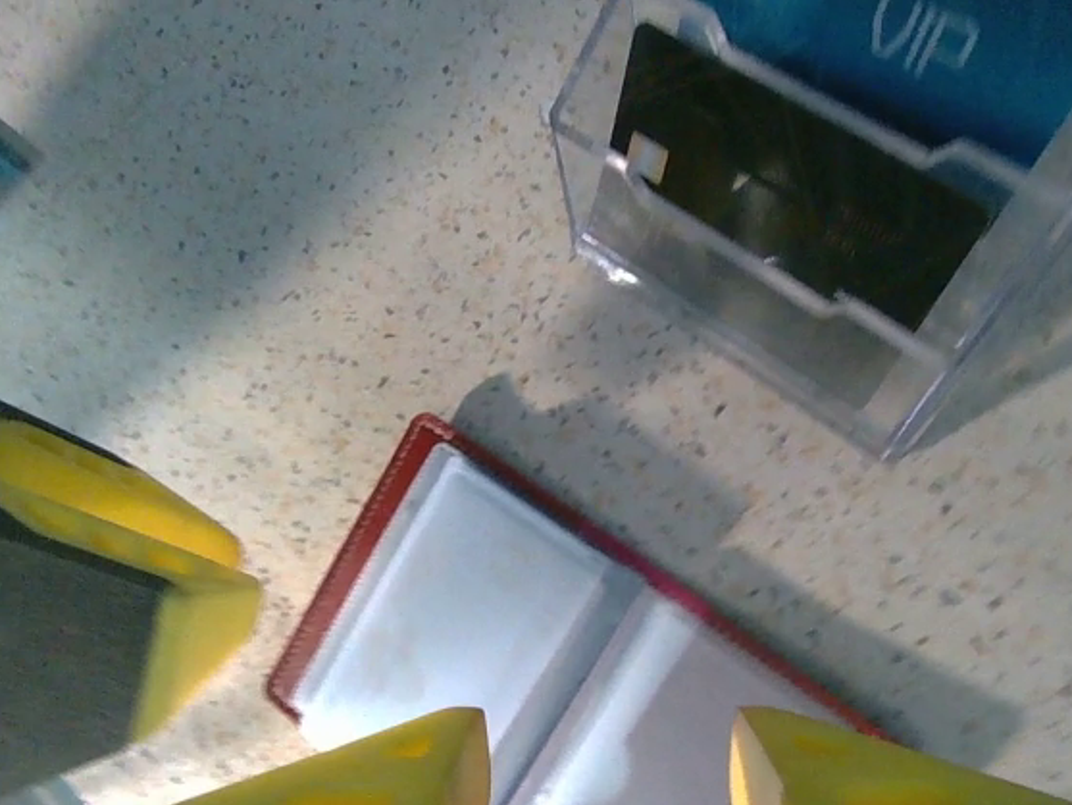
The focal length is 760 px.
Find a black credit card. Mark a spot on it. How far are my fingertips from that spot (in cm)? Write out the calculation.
Where the fingertips would meet: pixel (608, 746), depth ≈ 9.3 cm
Black credit card: pixel (818, 203), depth ≈ 15.7 cm
Ahead = object depth - fingertip depth = 15.7 - 9.3 = 6.4 cm
Right of the fingertips ≈ 4.5 cm
Down from the fingertips ≈ -8.9 cm
Straight-line distance = sqrt(ahead^2 + right^2 + down^2) = sqrt(6.4^2 + 4.5^2 + (-8.9)^2) = 11.8 cm
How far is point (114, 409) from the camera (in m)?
0.268
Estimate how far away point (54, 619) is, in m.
0.132
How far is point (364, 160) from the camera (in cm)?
23.8
